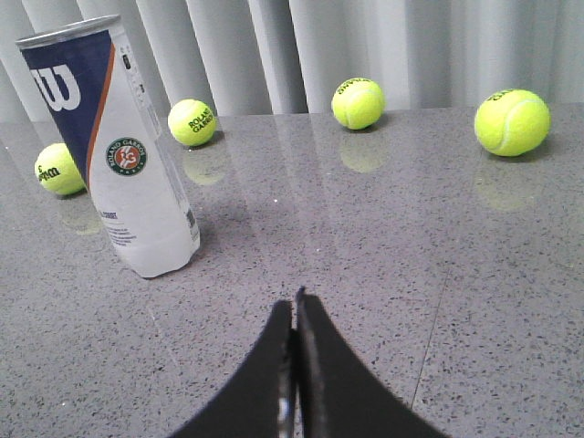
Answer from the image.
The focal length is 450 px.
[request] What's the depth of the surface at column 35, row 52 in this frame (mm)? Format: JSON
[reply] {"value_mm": 290}
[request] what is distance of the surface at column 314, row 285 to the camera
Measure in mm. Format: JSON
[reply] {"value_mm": 352}
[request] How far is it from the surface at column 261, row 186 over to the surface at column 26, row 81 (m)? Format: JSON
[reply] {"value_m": 0.730}
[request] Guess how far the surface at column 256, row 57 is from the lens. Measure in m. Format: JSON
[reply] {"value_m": 0.737}
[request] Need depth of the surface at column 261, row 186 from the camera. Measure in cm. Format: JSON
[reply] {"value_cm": 51.9}
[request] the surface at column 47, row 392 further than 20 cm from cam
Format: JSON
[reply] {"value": true}
